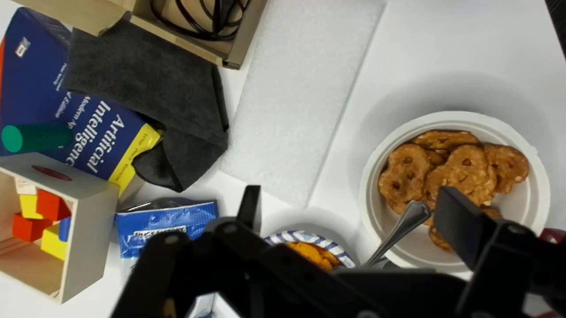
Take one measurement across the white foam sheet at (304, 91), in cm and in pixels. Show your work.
Actual span ≈ 11.5 cm
Edge pixels: (249, 70), (344, 106)
Span in pixels = √((344 - 249)² + (106 - 70)²) = 102 px
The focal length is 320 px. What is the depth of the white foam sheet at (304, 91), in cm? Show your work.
Distance = focal length × actual span / span in pixels = 320 × 11.5 / 102 = 36.1 cm
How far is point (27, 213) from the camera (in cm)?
39.9
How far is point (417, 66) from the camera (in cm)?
32.9
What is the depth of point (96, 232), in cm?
38.3
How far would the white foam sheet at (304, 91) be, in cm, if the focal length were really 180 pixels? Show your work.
Distance = focal length × actual span / span in pixels = 180 × 11.5 / 102 = 20.3 cm
